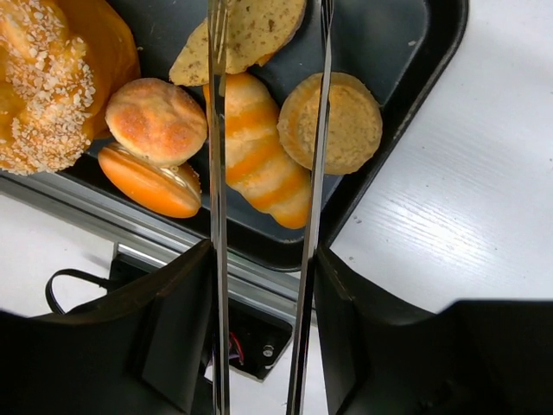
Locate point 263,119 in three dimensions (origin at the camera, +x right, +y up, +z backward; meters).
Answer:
(-0.009, 0.061, -0.228)

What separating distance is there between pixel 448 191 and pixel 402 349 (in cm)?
24.0

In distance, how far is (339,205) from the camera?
0.263m

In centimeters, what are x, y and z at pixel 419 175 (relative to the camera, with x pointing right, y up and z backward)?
(10.7, 2.7, -25.4)

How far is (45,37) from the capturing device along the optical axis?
0.584 ft

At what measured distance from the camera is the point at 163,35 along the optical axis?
0.235 m

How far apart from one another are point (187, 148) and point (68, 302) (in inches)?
11.27

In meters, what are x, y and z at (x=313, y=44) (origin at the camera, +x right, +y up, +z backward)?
(0.024, 0.109, -0.222)

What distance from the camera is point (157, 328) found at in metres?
0.079

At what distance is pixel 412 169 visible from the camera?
0.253 meters

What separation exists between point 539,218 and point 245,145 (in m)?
0.227

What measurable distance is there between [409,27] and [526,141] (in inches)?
4.43

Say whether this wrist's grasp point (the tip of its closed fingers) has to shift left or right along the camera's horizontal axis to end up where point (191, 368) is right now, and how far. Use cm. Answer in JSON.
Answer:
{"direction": "left", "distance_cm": 2.2}

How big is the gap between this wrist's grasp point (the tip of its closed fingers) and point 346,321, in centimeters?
7.7

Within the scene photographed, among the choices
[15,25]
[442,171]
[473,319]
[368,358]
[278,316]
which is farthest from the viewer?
[278,316]

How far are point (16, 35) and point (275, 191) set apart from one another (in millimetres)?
168

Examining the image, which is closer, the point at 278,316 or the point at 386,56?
the point at 386,56

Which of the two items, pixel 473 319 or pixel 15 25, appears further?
pixel 15 25

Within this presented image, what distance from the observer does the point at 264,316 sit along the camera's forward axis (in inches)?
13.98

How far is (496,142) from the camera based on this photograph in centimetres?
23.3

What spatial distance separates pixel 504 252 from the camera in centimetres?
27.4

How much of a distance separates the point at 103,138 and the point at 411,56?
24.4 centimetres

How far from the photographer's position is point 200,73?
0.679ft

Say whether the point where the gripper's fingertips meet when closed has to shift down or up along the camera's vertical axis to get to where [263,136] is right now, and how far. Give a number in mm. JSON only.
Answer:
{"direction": "up", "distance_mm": 67}

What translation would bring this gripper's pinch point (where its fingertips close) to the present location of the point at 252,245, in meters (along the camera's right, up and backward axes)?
(-0.015, -0.013, -0.148)

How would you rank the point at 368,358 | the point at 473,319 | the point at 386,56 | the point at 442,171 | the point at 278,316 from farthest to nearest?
the point at 278,316 → the point at 442,171 → the point at 386,56 → the point at 368,358 → the point at 473,319

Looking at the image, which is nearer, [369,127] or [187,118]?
[369,127]
